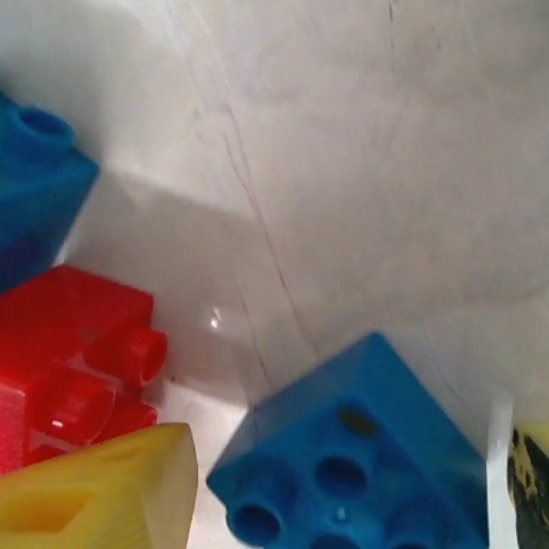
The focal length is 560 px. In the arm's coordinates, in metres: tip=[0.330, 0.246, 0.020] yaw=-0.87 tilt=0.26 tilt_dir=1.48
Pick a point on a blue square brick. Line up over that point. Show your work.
Blue square brick: pixel (347, 475)
Where the gripper would land: (351, 452)
Gap right in the picture ≈ 0.002 m
Gap up in the picture ≈ 0.005 m (as if seen from straight overhead; perspective puts the point's pixel below the landing spot)
Picture right, in the arm's axes = (cos(yaw), sin(yaw)) = (cos(-0.87), sin(-0.87)) = (0.645, -0.764)
Picture up, in the arm's axes = (-sin(yaw), cos(yaw)) = (0.764, 0.645)
Move = gap right * picture right + gap up * picture up = 0.002 * (0.645, -0.764) + 0.005 * (0.764, 0.645) = (0.005, 0.002) m
New position = tip + move = (0.330, 0.246) + (0.005, 0.002) = (0.335, 0.248) m
Distance to move = sqrt(0.005^2 + 0.002^2) = 0.005 m
Lined up already (within 0.02 m)? 0.005 < 0.02, so yes
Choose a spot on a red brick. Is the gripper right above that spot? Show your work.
Red brick: pixel (23, 384)
Where the gripper would land: (351, 452)
Gap right in the picture ≈ -0.040 m
Gap up in the picture ≈ 0.022 m
Picture right, in the arm's axes = (cos(yaw), sin(yaw)) = (cos(-0.87), sin(-0.87)) = (0.645, -0.764)
Picture up, in the arm's axes = (-sin(yaw), cos(yaw)) = (0.764, 0.645)
Move = gap right * picture right + gap up * picture up = -0.040 * (0.645, -0.764) + 0.022 * (0.764, 0.645) = (-0.009, 0.045) m
New position = tip + move = (0.330, 0.246) + (-0.009, 0.045) = (0.321, 0.291) m
Distance to move = sqrt((-0.009)^2 + 0.045^2) = 0.046 m
Lined up (within 0.02 m)? 0.046 >= 0.02, so no
